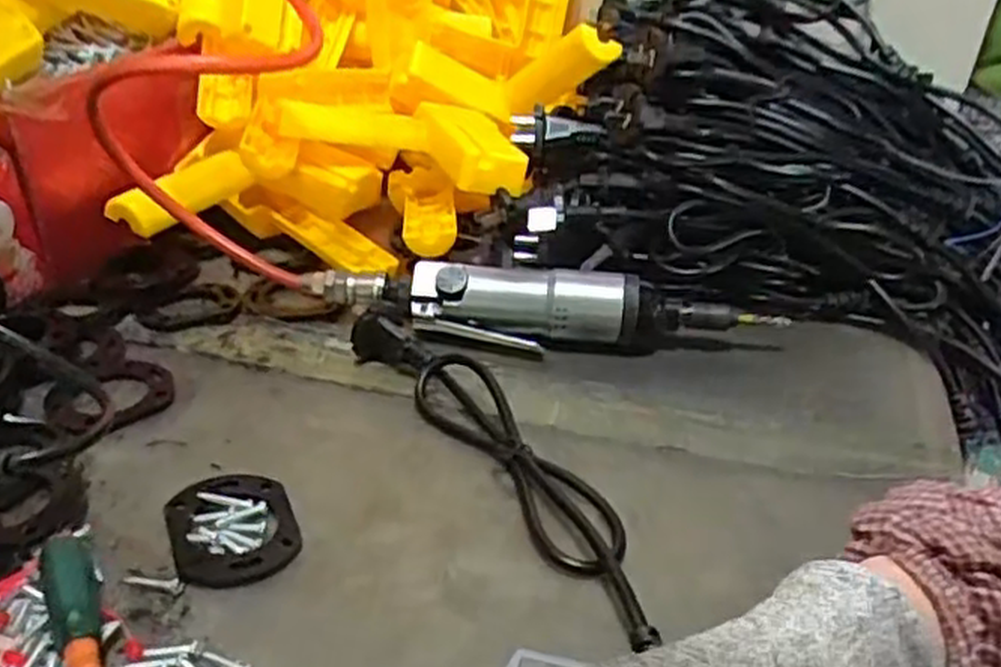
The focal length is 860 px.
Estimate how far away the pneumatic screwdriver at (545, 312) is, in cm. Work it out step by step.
Opposite edges: (311, 293), (788, 321)
Physical size across the view: about 27.4 cm
Size in pixels = sqrt((788 - 311)^2 + (321 - 293)^2) = 478 px
Depth = focal length * physical size / size in pixels = 860 * 27.4 / 478 = 49.3 cm
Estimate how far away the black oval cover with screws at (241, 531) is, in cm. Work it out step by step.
Opposite edges: (166, 531), (301, 531)
Physical size across the view: about 5.5 cm
Size in pixels = 301 - 166 = 135 px
Depth = focal length * physical size / size in pixels = 860 * 5.5 / 135 = 35.0 cm
